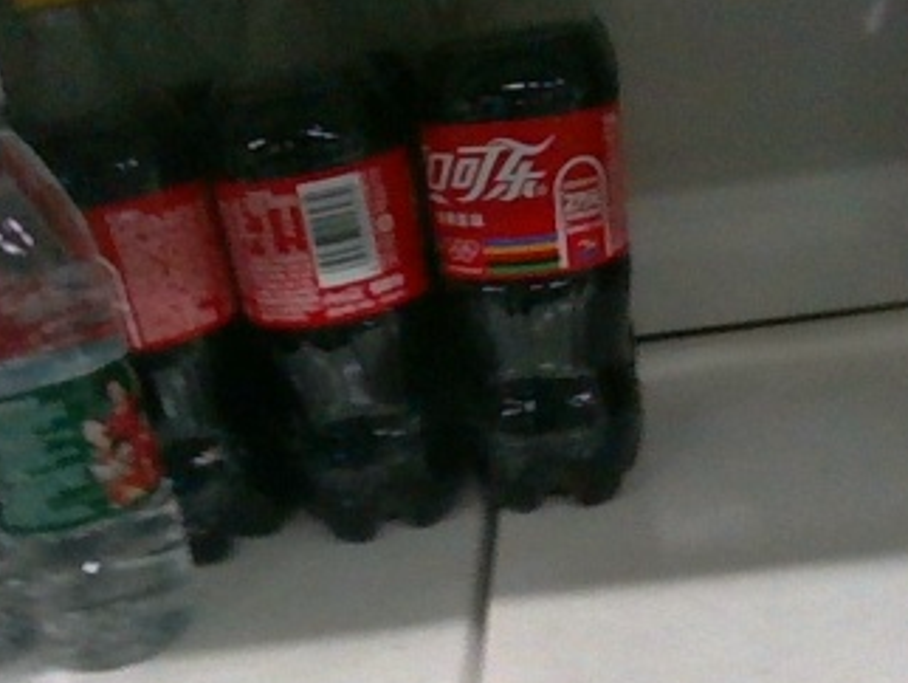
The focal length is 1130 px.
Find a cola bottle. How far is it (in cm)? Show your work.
Location: (520, 80)
Edges: (430, 192), (621, 178)
Apparent size = √((621 − 430)² + (192 − 178)²) = 192 px
Physical size ≈ 7.3 cm
Distance = focal length × physical size / apparent size = 1130 × 7.3 / 192 = 43.0 cm
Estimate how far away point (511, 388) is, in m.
0.453
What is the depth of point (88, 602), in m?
0.412
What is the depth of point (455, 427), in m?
0.486
